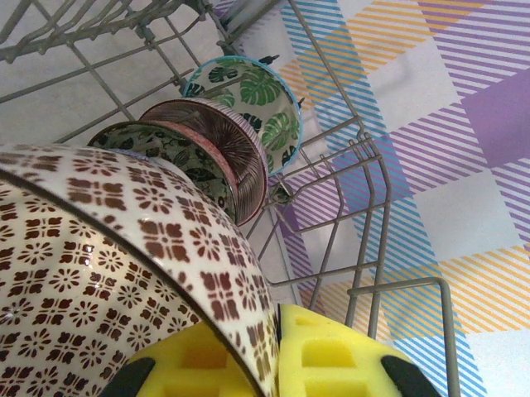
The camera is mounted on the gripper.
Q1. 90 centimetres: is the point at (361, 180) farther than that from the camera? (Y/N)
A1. N

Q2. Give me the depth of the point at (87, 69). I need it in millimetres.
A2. About 293 millimetres.

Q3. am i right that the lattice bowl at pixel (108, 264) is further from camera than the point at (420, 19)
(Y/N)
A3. N

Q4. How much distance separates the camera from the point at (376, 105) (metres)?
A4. Close to 0.438 metres.

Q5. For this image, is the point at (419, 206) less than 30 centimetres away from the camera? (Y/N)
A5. N

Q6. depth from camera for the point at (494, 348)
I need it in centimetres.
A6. The depth is 36.6 centimetres.

